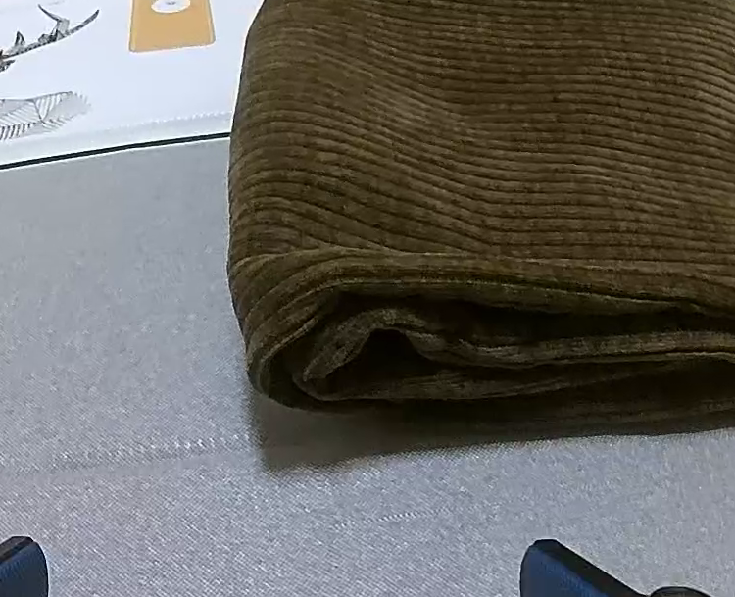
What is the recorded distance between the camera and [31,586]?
0.12 metres

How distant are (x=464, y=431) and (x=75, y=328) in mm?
158

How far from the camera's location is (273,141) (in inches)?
9.72

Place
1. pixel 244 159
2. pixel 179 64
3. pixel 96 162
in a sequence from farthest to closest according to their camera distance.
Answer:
pixel 179 64
pixel 96 162
pixel 244 159

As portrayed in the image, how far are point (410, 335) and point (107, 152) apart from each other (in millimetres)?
244

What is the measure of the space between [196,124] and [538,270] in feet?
0.83

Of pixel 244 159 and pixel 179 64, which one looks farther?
pixel 179 64

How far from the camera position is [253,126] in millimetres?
254

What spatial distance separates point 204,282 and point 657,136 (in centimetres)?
21.0

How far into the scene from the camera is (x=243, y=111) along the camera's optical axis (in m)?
0.26

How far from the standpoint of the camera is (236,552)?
21.4cm

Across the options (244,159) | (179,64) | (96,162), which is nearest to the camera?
(244,159)

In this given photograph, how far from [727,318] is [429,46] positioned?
0.576 ft

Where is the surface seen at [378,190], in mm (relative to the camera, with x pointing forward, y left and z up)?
(247, -4, 37)

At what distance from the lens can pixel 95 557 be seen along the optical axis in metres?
0.21

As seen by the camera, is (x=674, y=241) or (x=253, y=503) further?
(x=674, y=241)

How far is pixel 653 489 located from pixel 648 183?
126 millimetres

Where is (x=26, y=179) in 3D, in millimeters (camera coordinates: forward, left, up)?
(356, 179, 67)

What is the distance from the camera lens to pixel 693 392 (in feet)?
0.84

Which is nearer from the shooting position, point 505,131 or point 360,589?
point 360,589

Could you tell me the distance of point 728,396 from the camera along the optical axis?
0.843 ft

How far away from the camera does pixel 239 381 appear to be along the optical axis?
0.26 metres

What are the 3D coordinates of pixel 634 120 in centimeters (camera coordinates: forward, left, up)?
(30.8, -12.1, 8.2)
